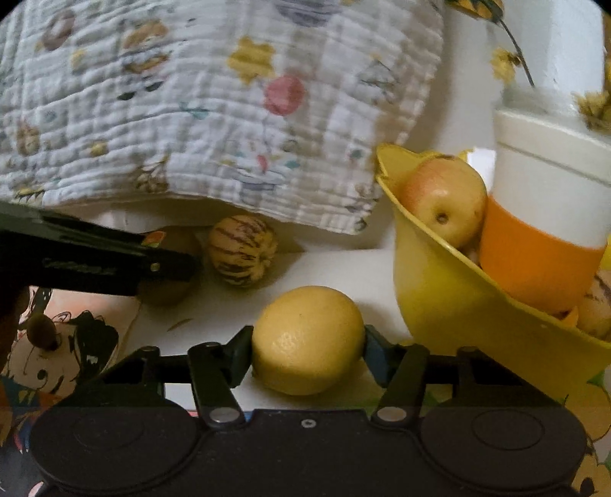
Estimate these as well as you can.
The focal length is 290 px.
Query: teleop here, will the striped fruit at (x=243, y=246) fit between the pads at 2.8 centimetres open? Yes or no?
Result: No.
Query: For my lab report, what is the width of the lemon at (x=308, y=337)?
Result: About 4.9 centimetres, judging by the image.
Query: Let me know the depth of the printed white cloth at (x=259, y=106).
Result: Close to 15.1 centimetres.
